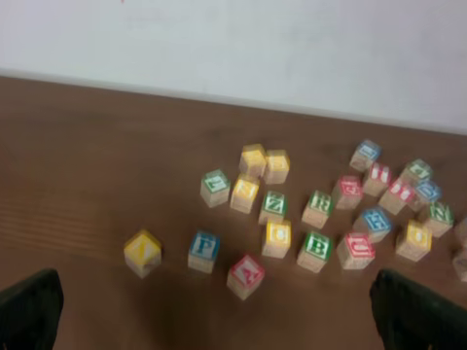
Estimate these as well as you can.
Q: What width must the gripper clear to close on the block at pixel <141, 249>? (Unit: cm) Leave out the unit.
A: 4.3
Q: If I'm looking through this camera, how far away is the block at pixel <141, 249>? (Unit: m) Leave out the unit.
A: 0.355
